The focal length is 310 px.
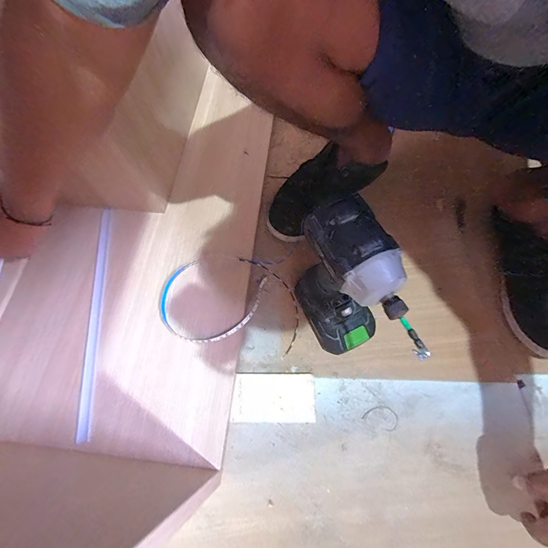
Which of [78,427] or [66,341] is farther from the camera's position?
[66,341]

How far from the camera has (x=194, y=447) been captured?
1.294 feet

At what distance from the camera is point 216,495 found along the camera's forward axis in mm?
404

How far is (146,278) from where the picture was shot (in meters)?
0.477

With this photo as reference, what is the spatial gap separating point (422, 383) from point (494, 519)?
15.9cm

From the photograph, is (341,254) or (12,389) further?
(12,389)

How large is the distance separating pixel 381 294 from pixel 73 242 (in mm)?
485

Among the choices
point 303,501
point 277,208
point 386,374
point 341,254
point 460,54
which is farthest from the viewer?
point 277,208

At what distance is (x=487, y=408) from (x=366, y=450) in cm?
17.3

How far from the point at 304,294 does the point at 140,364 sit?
0.798ft

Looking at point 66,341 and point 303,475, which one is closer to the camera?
point 303,475

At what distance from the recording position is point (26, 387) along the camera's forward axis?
0.438 m

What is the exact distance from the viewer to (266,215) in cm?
52.2

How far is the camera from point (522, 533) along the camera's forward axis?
14.19 inches

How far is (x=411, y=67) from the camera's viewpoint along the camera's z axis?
0.354 m

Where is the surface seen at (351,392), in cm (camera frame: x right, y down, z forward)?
(10.8, 16.3, 43.8)

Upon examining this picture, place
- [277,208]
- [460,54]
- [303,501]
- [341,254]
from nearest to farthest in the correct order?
1. [341,254]
2. [460,54]
3. [303,501]
4. [277,208]

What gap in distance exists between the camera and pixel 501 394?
42.7 centimetres

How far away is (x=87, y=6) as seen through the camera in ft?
0.599

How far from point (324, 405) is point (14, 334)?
456 millimetres

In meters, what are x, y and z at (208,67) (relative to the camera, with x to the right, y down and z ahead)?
(-0.137, -0.433, 0.636)

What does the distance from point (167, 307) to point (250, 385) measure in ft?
0.532

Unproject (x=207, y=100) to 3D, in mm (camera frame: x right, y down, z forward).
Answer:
(-133, -347, 610)
